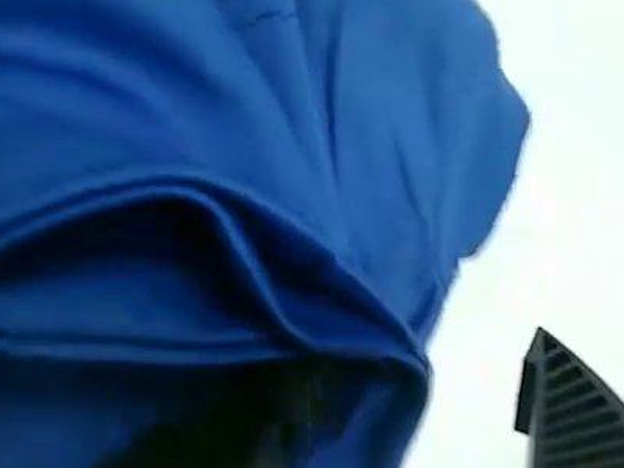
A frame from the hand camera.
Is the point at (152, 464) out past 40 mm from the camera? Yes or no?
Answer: yes
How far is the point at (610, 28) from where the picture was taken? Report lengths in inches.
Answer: roughly 8.0 in
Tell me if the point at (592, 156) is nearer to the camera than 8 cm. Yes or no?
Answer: no
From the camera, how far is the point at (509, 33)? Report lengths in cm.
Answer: roughly 20.0 cm
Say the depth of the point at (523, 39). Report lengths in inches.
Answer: roughly 7.9 in
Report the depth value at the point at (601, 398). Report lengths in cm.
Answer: roughly 10.5 cm
